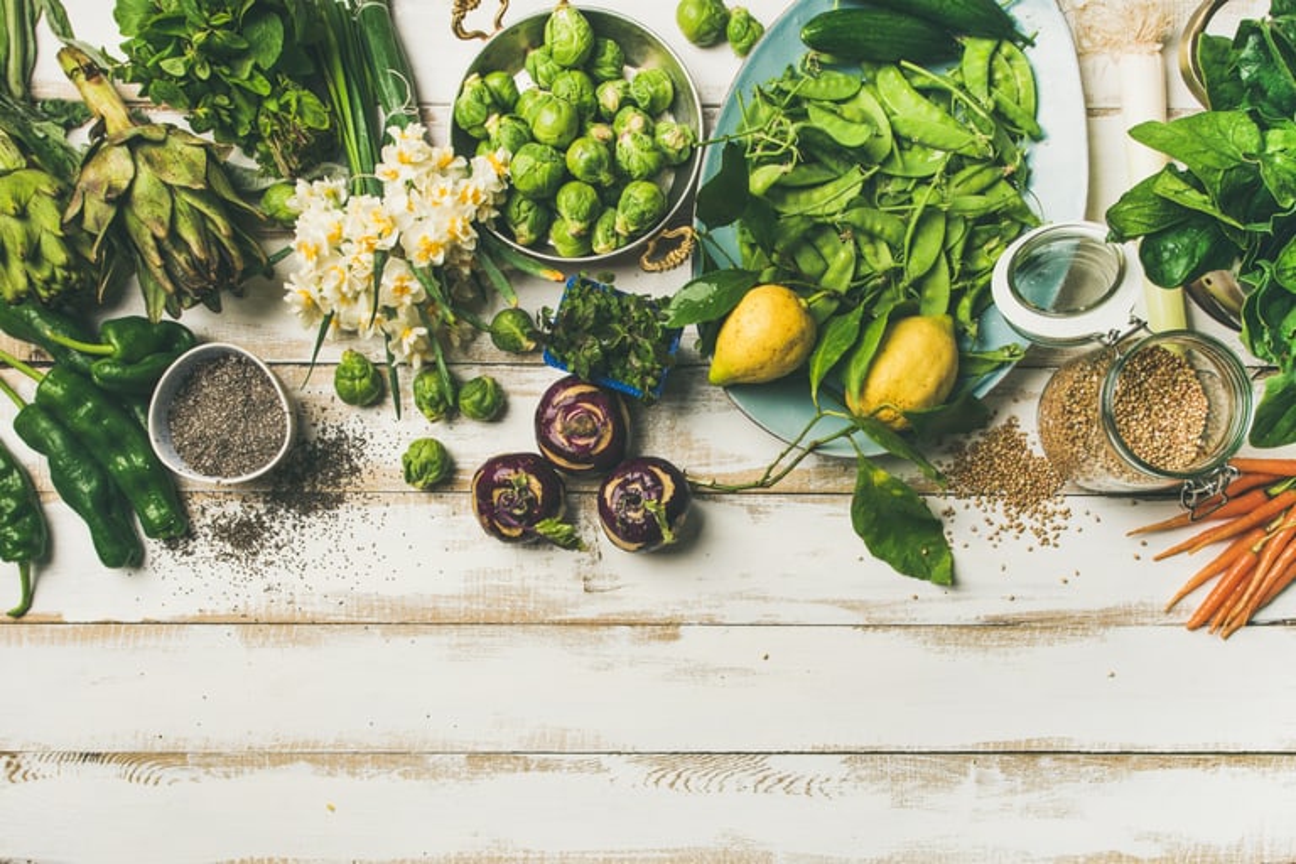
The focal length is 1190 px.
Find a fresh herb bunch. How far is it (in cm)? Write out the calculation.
Location: (610, 336)
Edges: (544, 307), (672, 363)
Span in the image = √((672 - 544)² + (363 - 307)²) = 140 px
Actual span ≈ 9.1 cm
Distance = focal length × actual span / span in the image = 1190 × 9.1 / 140 = 77.3 cm
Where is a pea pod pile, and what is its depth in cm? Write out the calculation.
Location: (890, 179)
Edges: (738, 237), (1038, 129)
Span in the image = √((1038 - 738)² + (237 - 129)²) = 319 px
Actual span ≈ 21.0 cm
Distance = focal length × actual span / span in the image = 1190 × 21.0 / 319 = 78.3 cm
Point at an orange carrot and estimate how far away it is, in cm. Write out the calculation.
Location: (1210, 513)
Edges: (1126, 535), (1268, 495)
Span in the image = √((1268 - 1126)² + (535 - 495)²) = 148 px
Actual span ≈ 10.4 cm
Distance = focal length × actual span / span in the image = 1190 × 10.4 / 148 = 83.6 cm
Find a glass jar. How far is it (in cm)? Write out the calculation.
Location: (1124, 368)
Edges: (1023, 237), (1205, 486)
Span in the image = √((1205 - 1023)² + (486 - 237)²) = 308 px
Actual span ≈ 20.2 cm
Distance = focal length × actual span / span in the image = 1190 × 20.2 / 308 = 78.0 cm
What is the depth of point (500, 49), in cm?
81.5
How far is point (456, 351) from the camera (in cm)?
84.9
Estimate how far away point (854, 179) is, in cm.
78.5
